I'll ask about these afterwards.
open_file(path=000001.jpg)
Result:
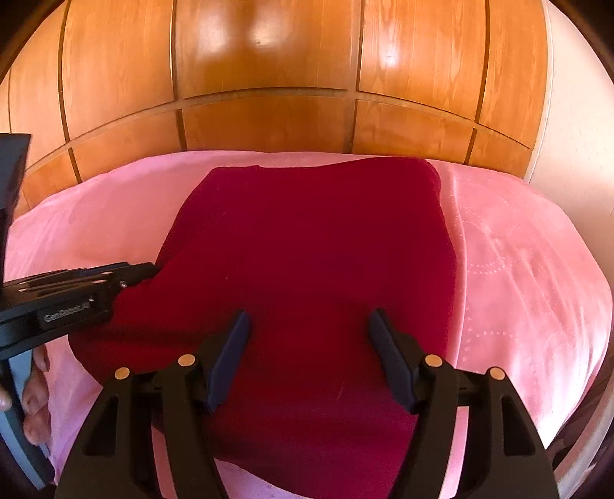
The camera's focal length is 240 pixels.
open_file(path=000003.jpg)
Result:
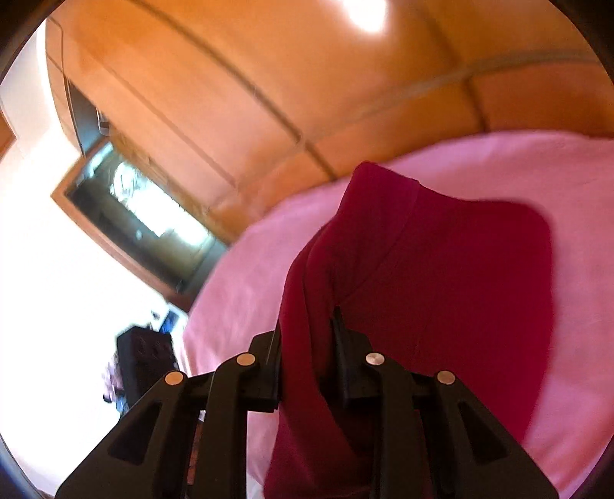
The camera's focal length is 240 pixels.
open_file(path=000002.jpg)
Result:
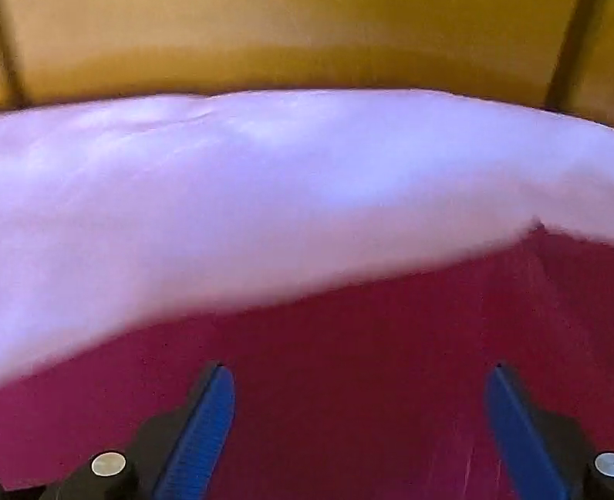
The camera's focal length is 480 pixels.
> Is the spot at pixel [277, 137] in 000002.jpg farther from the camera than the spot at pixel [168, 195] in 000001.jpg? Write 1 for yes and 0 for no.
0
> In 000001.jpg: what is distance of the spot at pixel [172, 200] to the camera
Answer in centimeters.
30.2 cm
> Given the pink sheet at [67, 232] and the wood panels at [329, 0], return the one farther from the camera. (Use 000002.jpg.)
the wood panels
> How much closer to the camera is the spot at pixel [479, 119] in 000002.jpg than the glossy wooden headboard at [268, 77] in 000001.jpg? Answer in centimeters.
11.0 cm
